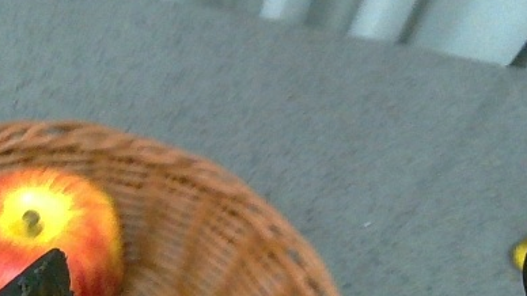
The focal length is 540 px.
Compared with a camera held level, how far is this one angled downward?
Roughly 46 deg.
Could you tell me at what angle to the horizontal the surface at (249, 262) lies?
Roughly 63 deg.
